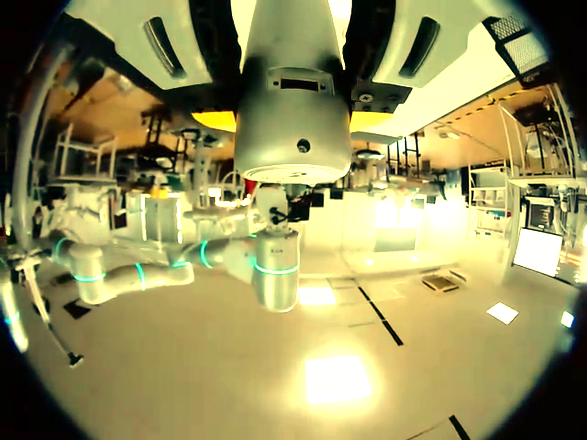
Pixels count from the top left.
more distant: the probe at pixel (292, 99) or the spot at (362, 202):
The spot at (362, 202).
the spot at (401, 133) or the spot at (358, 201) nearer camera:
The spot at (401, 133).
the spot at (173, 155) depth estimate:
7.3 feet.
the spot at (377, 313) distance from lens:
7.9 feet.
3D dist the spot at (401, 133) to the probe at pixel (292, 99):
1.9 feet.
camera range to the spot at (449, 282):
9.4 feet.
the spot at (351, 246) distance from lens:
16.5 feet.
